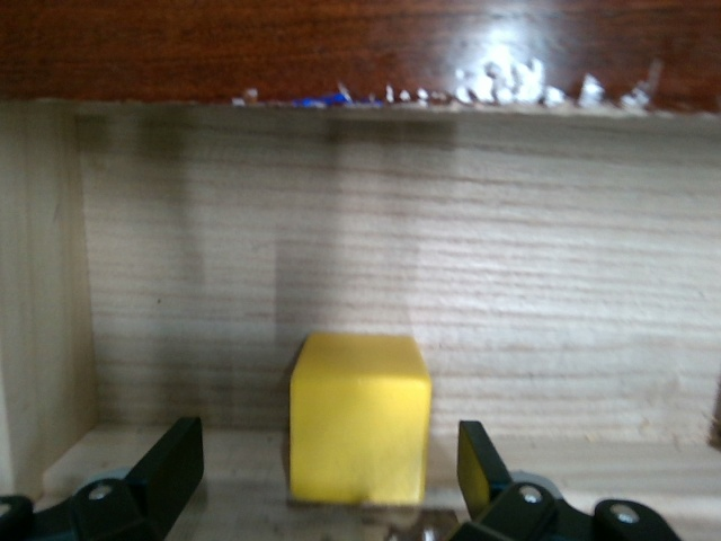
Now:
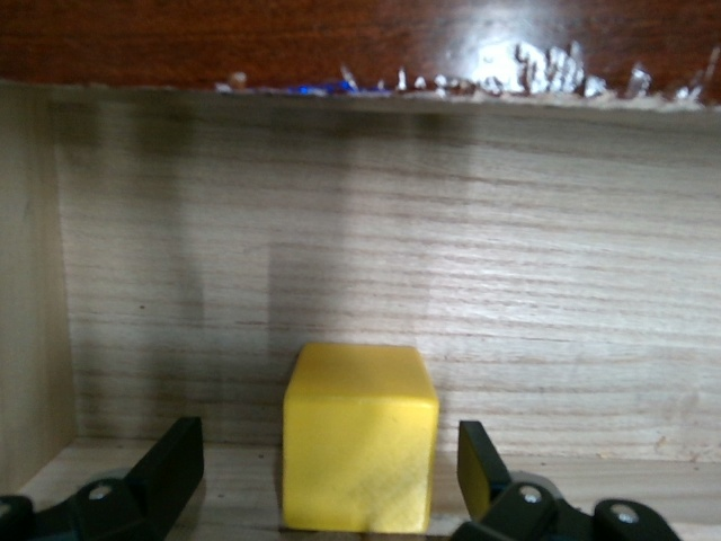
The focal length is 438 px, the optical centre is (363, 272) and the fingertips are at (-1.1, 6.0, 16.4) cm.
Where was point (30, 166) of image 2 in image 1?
[60, 172]
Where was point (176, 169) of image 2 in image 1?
[190, 173]
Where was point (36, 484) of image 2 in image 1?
[62, 465]
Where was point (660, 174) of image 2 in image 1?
[637, 173]
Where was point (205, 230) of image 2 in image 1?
[217, 229]
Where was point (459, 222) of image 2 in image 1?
[450, 219]
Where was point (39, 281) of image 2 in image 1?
[67, 277]
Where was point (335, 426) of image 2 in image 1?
[337, 408]
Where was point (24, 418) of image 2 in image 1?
[52, 404]
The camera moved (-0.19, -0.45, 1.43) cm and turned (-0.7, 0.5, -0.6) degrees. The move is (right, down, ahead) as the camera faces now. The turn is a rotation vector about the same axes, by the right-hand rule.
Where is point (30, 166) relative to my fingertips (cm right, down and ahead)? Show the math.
Match in image 1: (60, 172)
Lens distortion: small
With the camera's turn undone = (60, 172) rotated by (0.7, -0.5, 0.6) degrees = (55, 163)
Parallax in x = 55 - 30 = 25 px
Pixels from centre = 55 - 363 = -308 px
Depth = (focal length * move right - pixels from centre * move ahead) / parallax = (438 * (-0.19) - (-308) * 1.43) / 25 = (-83.22 - (-440.44)) / 25 = 357.22 / 25 = 14.3 cm
Right of the camera = (x - centre x) * depth / focal length = (30 - 363) * 14.3 / 438 = -10.9 cm
Down from the camera = (y - centre y) * depth / focal length = (166 - 272) * 14.3 / 438 = -3.5 cm
Offset = (right, down, depth) - fingertips = (-10.9, -3.5, 14.3) - (-1.1, 6.0, 16.4) = (-9.8, -9.5, -2.1) cm
Between the fingers? no
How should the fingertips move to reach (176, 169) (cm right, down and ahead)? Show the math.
Match in image 1: (190, 173)
Lens distortion: small
With the camera's turn undone = (190, 173) rotated by (0.7, -0.5, 0.6) degrees = (186, 165)
Parallax in x = 186 - 176 = 10 px
Pixels from centre = 186 - 363 = -177 px
Depth = (focal length * move right - pixels from centre * move ahead) / parallax = (438 * (-0.19) - (-177) * 1.43) / 10 = (-83.22 - (-253.11)) / 10 = 169.89 / 10 = 17.0 cm
Right of the camera = (x - centre x) * depth / focal length = (176 - 363) * 17.0 / 438 = -7.3 cm
Down from the camera = (y - centre y) * depth / focal length = (169 - 272) * 17.0 / 438 = -4.0 cm
Offset = (right, down, depth) - fingertips = (-7.3, -4.0, 17.0) - (-1.1, 6.0, 16.4) = (-6.2, -10.0, 0.6) cm
Between the fingers? no
